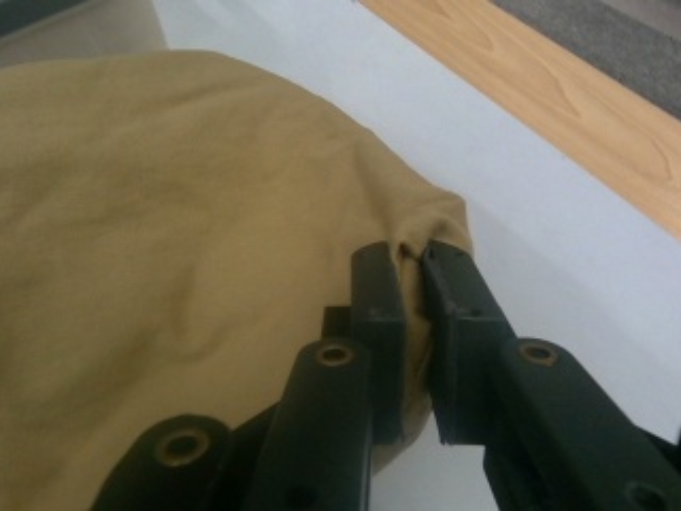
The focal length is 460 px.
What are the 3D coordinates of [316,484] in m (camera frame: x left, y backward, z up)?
(0.002, -0.048, -0.024)

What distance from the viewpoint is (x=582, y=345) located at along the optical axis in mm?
209

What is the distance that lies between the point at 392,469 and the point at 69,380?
0.127 m

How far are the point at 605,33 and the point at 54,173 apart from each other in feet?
4.887

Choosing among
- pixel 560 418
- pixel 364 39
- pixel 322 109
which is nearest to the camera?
pixel 560 418

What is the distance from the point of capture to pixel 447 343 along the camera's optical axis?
75 millimetres

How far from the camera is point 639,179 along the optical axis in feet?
0.896

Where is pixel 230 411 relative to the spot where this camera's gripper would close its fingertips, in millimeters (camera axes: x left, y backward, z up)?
(47, -25, -39)

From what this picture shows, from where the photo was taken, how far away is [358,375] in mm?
65

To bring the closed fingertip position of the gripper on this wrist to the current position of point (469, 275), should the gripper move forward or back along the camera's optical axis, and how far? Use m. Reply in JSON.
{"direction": "back", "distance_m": 0.024}

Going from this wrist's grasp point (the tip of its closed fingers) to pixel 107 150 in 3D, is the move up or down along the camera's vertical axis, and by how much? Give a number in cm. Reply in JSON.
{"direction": "up", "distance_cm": 4.5}

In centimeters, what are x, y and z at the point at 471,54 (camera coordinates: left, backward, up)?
(-9.8, -33.8, 15.0)

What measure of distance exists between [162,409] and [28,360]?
0.127 ft

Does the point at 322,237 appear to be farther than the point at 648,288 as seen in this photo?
No

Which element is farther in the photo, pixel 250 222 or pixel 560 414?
pixel 250 222

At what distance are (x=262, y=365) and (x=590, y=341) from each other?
0.154m

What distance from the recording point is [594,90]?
1.024ft

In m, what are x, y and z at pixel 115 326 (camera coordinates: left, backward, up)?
(0.070, -0.148, -0.022)

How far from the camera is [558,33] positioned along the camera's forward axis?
1.254 meters

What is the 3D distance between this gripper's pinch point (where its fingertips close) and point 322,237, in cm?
6.1

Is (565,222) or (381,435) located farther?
(565,222)

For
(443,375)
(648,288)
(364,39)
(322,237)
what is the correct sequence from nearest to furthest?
(443,375), (322,237), (648,288), (364,39)

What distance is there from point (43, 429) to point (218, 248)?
74mm

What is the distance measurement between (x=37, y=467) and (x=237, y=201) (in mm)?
99

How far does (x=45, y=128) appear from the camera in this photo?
0.173m

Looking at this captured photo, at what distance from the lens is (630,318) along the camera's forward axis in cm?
21.4

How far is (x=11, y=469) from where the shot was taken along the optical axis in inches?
4.64
